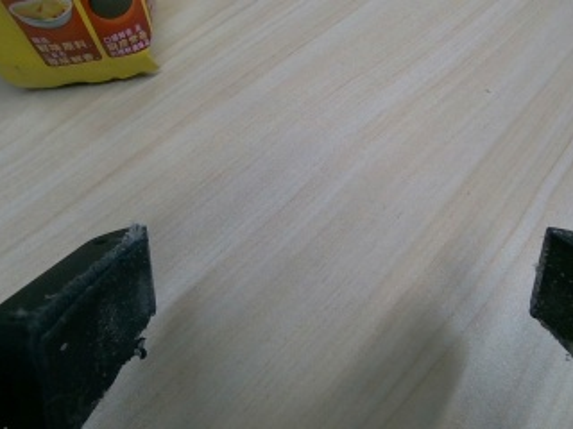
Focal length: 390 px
Of the spot at pixel <228, 58> and the spot at pixel <256, 310>, the more distant from the viewpoint is the spot at pixel <228, 58>.
Between the spot at pixel <276, 322> and the spot at pixel <548, 67>, the nearer to the camera turns out to be the spot at pixel <276, 322>.
The spot at pixel <439, 47> lies at roughly 16.2 cm from the camera.
The estimated depth of the spot at pixel <126, 79> from the camera is 14.3 cm.
